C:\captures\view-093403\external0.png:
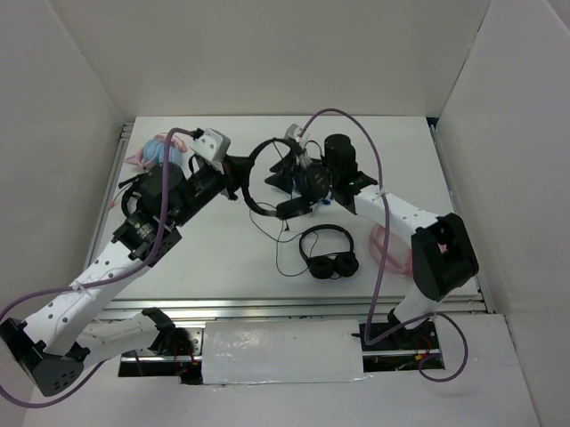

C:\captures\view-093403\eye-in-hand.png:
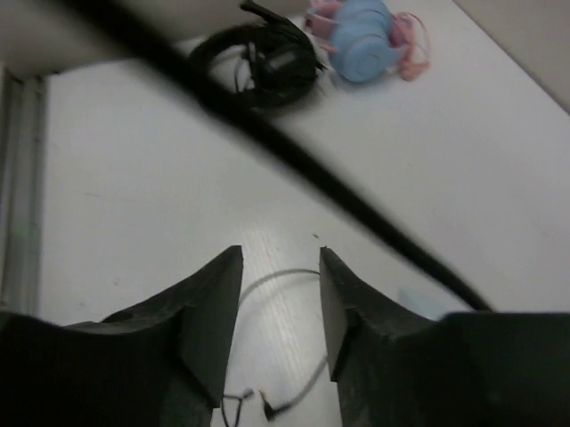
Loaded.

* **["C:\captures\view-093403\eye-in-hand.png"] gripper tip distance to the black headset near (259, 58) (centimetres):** 38.3
